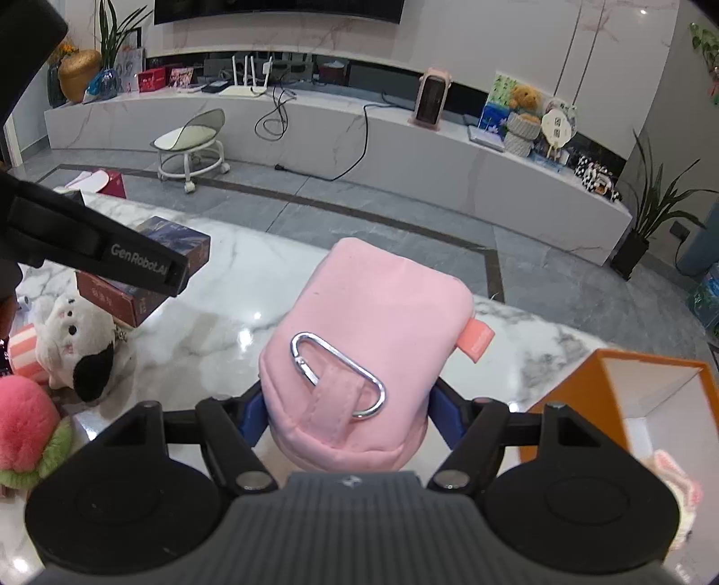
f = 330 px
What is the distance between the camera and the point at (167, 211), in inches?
About 16.2 inches.
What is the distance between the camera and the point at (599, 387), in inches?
About 6.9 inches.
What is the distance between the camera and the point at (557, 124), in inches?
About 42.3 inches.
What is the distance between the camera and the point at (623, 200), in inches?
About 48.6 inches.
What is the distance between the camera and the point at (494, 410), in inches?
About 3.5 inches.
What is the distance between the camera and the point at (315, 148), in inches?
About 50.0 inches.
